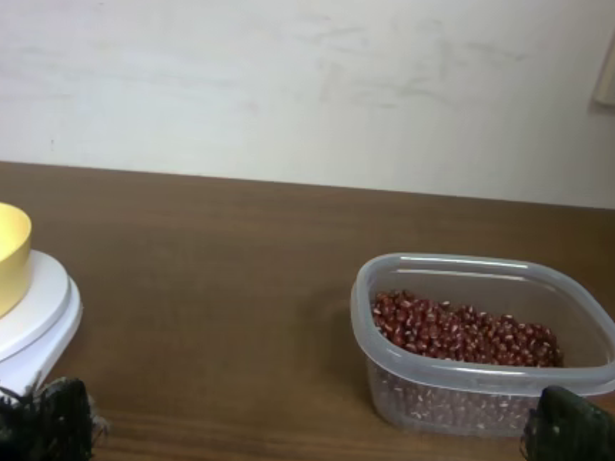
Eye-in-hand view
What is the separation between the fingertips and the beans located at (x=461, y=330)? (in centimetres)

24.7 cm

